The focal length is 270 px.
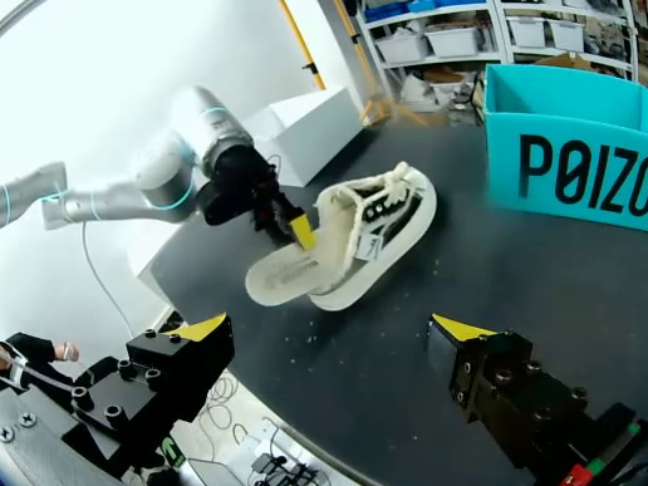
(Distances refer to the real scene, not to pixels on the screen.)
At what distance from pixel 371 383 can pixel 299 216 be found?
8.34 inches

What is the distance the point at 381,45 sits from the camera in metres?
1.796

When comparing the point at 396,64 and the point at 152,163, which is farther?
the point at 396,64

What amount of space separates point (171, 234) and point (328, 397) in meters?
1.156

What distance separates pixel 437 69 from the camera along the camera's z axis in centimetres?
192.0

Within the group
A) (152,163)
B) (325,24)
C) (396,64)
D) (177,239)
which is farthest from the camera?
(396,64)

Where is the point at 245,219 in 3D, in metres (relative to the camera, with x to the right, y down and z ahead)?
(-0.190, -0.056, 0.621)

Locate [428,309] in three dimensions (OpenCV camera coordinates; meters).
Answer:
(0.123, 0.080, 0.290)

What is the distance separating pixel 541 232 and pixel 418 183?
0.656 feet

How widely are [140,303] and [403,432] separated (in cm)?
181.5

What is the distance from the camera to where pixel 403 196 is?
34.4 cm

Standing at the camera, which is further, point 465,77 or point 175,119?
point 465,77

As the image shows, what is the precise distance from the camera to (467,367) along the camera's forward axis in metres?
0.069

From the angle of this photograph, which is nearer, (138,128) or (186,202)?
(186,202)

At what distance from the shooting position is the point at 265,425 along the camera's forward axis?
876 millimetres

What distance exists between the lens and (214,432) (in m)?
0.977

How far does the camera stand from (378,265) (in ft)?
1.115

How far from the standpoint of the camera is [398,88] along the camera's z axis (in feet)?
7.557

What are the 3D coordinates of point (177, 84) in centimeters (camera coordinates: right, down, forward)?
(-93.3, -97.5, 126.3)

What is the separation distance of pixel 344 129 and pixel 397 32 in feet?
5.761

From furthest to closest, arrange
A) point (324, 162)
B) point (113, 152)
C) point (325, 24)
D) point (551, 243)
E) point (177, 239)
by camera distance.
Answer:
point (325, 24) > point (113, 152) > point (177, 239) > point (324, 162) > point (551, 243)

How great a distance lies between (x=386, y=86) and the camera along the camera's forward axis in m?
2.174

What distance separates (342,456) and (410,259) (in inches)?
10.46
